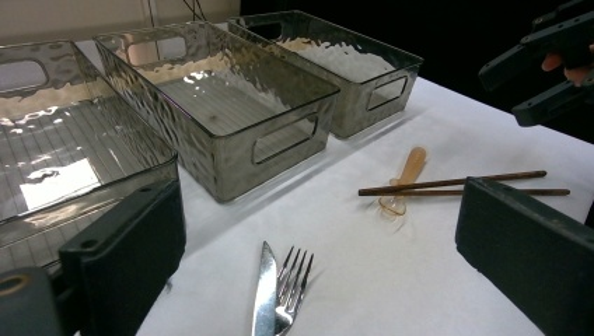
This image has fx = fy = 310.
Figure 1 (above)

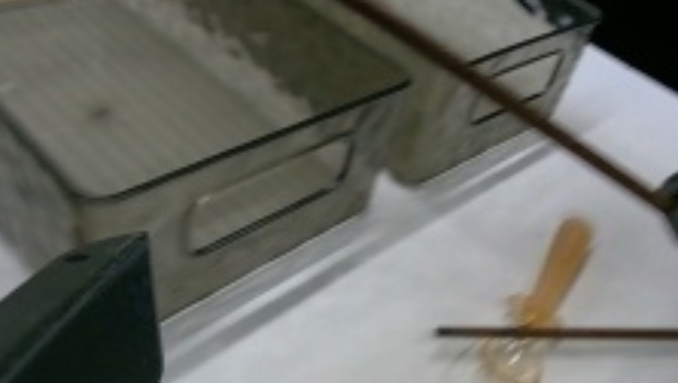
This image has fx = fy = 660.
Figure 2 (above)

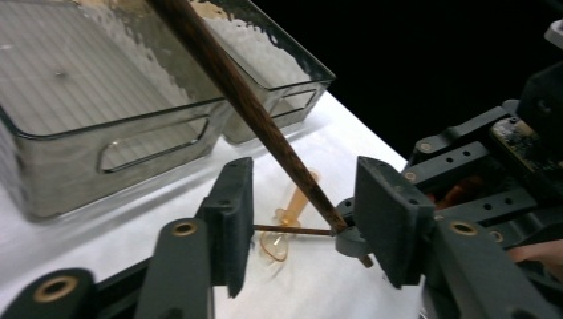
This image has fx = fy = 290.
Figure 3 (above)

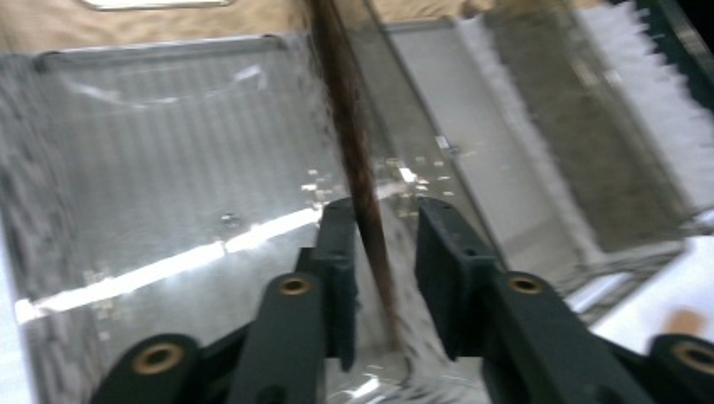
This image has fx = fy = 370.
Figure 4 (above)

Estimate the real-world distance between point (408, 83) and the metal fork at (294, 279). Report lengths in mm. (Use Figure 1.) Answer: Roughly 315 millimeters.
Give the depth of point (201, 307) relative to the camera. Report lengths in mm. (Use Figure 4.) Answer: Point (201, 307) sits about 194 millimeters away.
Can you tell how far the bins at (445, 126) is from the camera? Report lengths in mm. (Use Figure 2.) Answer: About 337 millimeters from the camera.
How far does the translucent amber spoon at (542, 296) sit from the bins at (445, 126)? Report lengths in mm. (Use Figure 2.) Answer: That's roughly 99 millimeters.
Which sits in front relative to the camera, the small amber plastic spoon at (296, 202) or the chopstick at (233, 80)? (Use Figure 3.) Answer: The chopstick, I think.
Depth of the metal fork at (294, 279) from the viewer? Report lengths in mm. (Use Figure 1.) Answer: Maybe 230 millimeters.
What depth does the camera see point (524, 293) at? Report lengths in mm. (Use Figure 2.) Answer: That's 310 millimeters.
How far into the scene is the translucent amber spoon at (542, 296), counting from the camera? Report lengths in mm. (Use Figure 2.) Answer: It's roughly 301 millimeters from the lens.
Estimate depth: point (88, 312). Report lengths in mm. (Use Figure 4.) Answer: 171 millimeters or so.
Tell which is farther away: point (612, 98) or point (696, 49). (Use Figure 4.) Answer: It would be point (696, 49).
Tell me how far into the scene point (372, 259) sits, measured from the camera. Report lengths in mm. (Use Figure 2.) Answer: Roughly 310 millimeters.
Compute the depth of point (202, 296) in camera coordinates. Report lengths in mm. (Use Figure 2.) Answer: Roughly 270 millimeters from the viewpoint.
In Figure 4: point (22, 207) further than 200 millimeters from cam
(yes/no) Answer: No.
